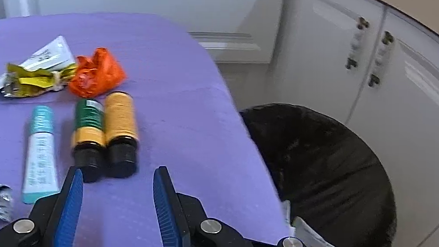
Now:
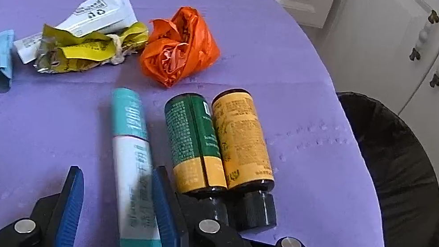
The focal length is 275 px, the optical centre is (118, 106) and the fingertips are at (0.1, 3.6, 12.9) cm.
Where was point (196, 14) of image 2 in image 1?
[105, 51]
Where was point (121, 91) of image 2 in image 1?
[56, 107]
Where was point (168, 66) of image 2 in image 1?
[84, 85]
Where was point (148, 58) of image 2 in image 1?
[72, 81]
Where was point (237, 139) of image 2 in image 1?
[110, 117]
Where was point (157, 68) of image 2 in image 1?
[78, 87]
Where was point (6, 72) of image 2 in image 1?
out of view
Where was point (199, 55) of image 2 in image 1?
[106, 77]
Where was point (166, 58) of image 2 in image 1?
[81, 79]
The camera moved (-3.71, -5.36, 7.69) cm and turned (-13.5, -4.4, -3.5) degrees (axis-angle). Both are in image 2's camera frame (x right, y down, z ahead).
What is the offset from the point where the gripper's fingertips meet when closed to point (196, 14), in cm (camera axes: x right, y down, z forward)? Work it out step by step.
Match in image 1: (105, 51)
Lens distortion: too large to triangulate
Depth by eye ~ 16.1 cm
Right of the camera ~ 4.9 cm
Down from the camera ~ -5.8 cm
From the fingertips = (right, down, depth) - fingertips = (4.9, -5.8, 16.1) - (0.1, 3.6, 12.9) = (4.8, -9.4, 3.2) cm
Between the fingers? no
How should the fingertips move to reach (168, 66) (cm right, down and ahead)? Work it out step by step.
Match in image 1: (84, 85)
Lens distortion: small
Without the rotation = (84, 85) rotated by (13.5, 4.4, 3.5) degrees = (108, 16)
Shift in x = 108 - 168 = -60 px
Pixels from centre = 108 - 118 = -10 px
Depth = (focal length * move right - pixels from centre * move ahead) / shift = (275 * (-3.71) - (-10) * 7.69) / (-60) = (-1020.25 - (-76.9)) / (-60) = -943.35 / (-60) = 15.7 cm
Right of the camera = (x - centre x) * depth / focal length = (168 - 118) * 15.7 / 275 = 2.9 cm
Down from the camera = (y - centre y) * depth / focal length = (66 - 106) * 15.7 / 275 = -2.3 cm
From the fingertips = (right, down, depth) - fingertips = (2.9, -2.3, 15.7) - (0.1, 3.6, 12.9) = (2.8, -5.9, 2.8) cm
Between the fingers? no
